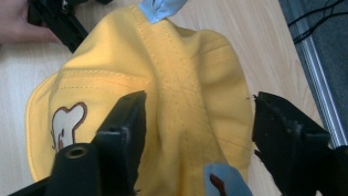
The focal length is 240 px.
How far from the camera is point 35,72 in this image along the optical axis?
373 mm

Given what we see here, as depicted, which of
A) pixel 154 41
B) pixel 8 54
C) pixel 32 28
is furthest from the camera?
pixel 8 54

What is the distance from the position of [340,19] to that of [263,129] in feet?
5.29

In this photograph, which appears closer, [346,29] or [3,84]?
[3,84]

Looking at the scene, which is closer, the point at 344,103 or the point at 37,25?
the point at 37,25

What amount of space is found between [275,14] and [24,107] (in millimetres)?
492

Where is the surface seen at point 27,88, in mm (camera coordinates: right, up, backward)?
(-223, 14, -366)

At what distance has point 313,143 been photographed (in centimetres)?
7.1

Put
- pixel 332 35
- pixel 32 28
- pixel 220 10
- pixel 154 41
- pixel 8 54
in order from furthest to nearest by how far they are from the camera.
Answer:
1. pixel 332 35
2. pixel 220 10
3. pixel 8 54
4. pixel 32 28
5. pixel 154 41

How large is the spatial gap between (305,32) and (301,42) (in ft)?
0.19

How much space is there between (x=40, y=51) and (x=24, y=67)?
0.04 m

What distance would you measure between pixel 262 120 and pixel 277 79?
404mm

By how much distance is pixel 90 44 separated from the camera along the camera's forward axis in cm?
13.9

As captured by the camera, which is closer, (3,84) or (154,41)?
(154,41)

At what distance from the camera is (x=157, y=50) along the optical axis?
14.2 cm

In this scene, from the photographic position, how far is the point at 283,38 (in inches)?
19.12

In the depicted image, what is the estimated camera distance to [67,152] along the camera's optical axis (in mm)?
69

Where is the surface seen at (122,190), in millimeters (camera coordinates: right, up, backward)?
(-17, -30, -77)

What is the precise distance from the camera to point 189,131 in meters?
0.14

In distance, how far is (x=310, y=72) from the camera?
4.039 feet

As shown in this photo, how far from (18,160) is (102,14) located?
0.897 ft

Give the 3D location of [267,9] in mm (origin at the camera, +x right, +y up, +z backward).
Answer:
(195, 184, -495)

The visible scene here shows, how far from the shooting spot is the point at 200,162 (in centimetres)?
13.8
